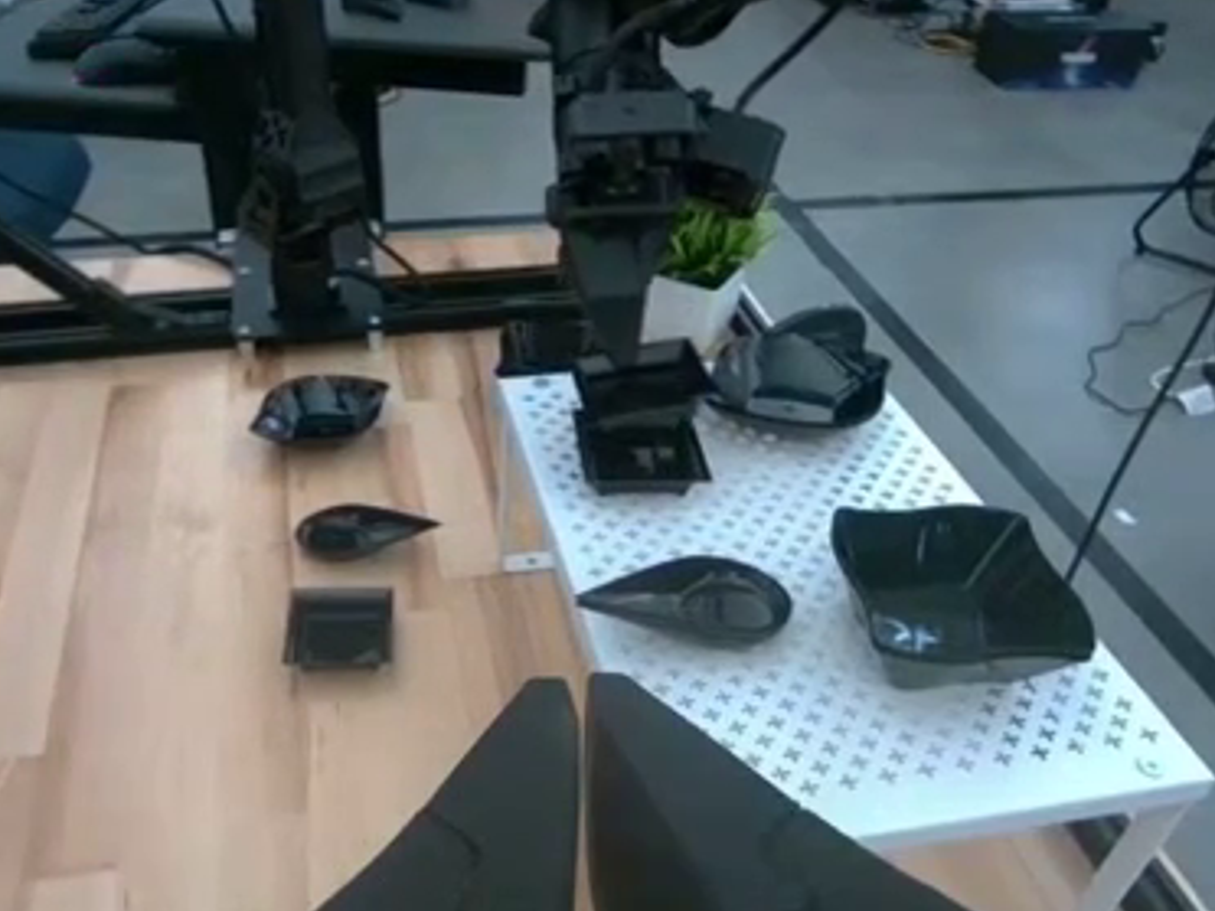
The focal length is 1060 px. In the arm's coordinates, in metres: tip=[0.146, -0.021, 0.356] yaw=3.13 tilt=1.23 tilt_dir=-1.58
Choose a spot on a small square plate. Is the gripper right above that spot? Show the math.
Small square plate: pixel (638, 435)
Where the gripper would land: below the picture
Gap right in the picture ≈ 0.070 m
Gap up in the picture ≈ 0.381 m
Picture right, in the arm's axes = (cos(yaw), sin(yaw)) = (cos(3.13), sin(3.13)) = (-1.000, 0.012)
Picture up, in the arm's axes = (-sin(yaw), cos(yaw)) = (-0.012, -1.000)
Move = gap right · picture right + gap up · picture up = 0.070 · (-1.000, 0.012) + 0.381 · (-0.012, -1.000) = (-0.075, -0.380) m
New position = tip + move = (0.146, -0.021) + (-0.075, -0.380) = (0.071, -0.401) m
Distance to move = √((-0.075)² + (-0.380)²) = 0.387 m
Lined up (within 0.02 m)? 0.387 ≥ 0.02, so no
